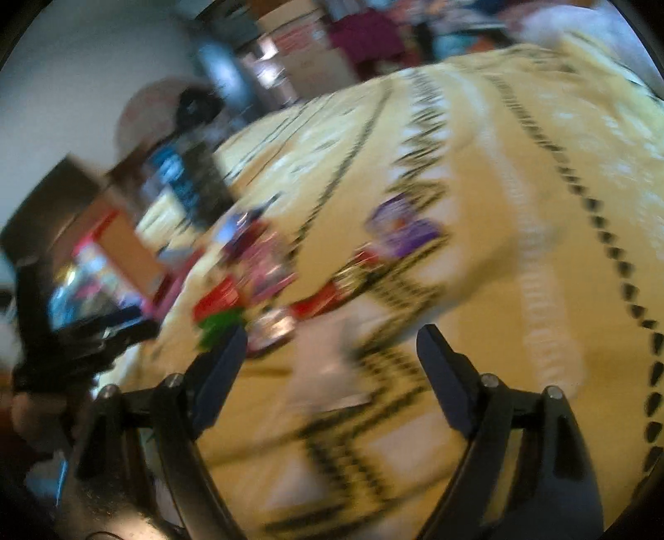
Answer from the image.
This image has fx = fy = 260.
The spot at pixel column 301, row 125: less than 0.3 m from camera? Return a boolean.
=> false
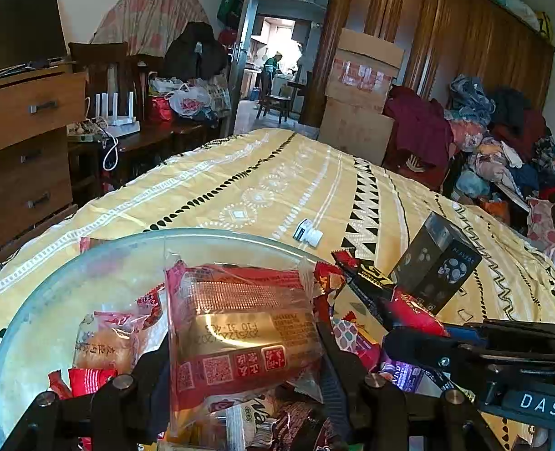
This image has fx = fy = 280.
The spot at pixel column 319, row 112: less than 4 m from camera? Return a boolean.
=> true
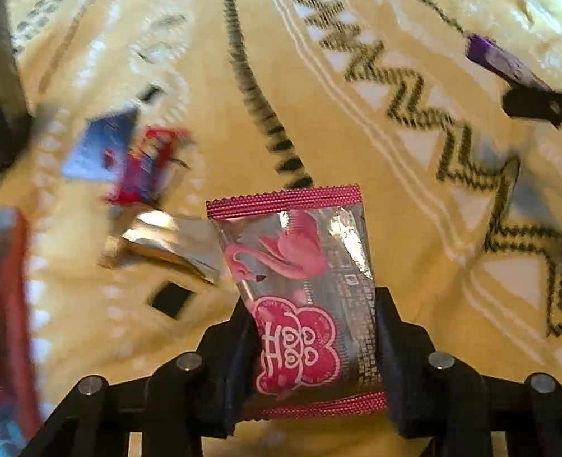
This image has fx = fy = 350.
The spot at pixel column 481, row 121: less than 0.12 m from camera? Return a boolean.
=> false
